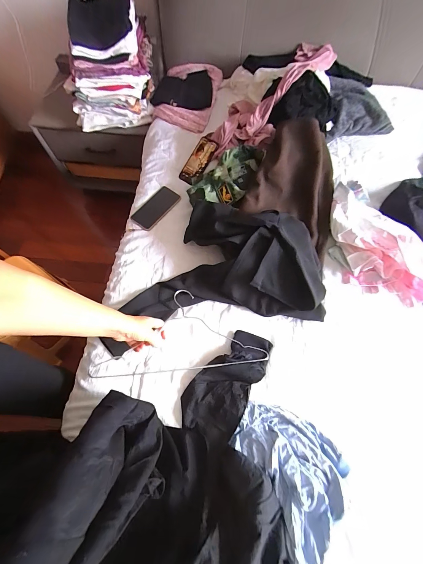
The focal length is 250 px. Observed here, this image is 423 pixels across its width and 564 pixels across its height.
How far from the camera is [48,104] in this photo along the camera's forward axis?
91.5 centimetres

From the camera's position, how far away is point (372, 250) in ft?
2.311

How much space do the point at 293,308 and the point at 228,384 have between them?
245 millimetres

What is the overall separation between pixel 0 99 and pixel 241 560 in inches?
74.31

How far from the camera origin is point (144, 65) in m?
0.825

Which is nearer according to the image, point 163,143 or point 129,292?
point 129,292

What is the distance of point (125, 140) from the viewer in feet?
3.365

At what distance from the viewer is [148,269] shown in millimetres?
727

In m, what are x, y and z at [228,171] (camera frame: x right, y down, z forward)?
(0.052, -0.342, 0.784)

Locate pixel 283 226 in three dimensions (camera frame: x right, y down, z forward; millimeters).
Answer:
(185, -144, 650)

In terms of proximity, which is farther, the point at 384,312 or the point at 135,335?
the point at 384,312

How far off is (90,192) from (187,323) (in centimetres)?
108.6

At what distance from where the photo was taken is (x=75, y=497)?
281 mm

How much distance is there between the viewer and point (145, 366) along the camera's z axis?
24.38 inches

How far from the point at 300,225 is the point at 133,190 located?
0.937 meters

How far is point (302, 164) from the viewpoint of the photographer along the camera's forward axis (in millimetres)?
744

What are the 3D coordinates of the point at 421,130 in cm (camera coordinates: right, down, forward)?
(76.0, -54.9, 91.1)

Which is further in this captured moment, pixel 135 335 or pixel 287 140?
pixel 287 140

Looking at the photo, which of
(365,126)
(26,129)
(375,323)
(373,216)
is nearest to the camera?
(375,323)

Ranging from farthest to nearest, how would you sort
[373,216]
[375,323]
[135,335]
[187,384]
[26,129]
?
[26,129], [373,216], [375,323], [187,384], [135,335]

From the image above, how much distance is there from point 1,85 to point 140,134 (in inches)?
30.43

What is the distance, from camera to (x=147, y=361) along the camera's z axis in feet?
2.049

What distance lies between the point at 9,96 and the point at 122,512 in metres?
1.668
